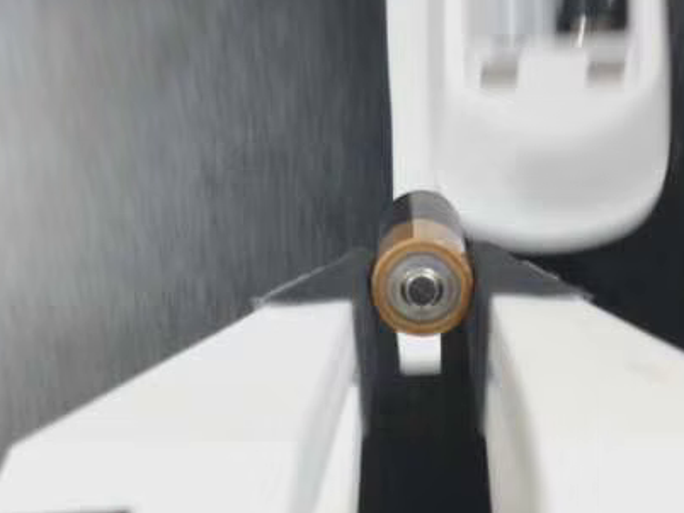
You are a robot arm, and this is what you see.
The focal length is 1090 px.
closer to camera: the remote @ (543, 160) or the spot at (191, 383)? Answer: the spot at (191, 383)
